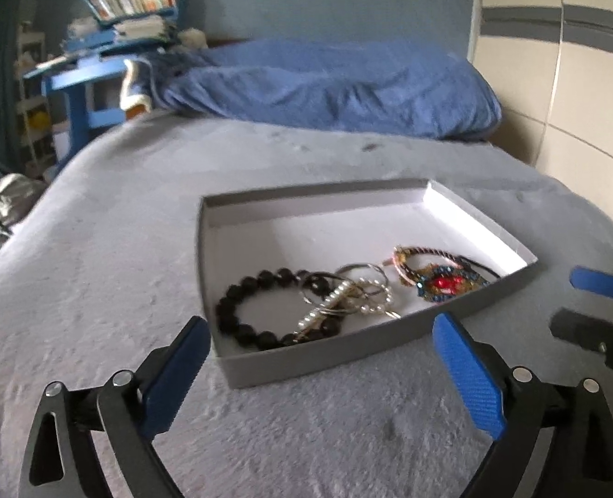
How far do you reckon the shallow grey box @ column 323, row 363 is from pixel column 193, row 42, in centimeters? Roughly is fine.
Close to 165cm.
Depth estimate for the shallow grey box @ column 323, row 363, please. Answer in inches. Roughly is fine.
6in.
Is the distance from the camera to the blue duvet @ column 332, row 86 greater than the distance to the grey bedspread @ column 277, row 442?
Yes.
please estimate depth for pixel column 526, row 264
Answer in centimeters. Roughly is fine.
Its depth is about 23cm.
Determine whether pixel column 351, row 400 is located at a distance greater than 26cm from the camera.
No.
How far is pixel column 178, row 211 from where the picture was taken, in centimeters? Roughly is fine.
Maybe 31cm.
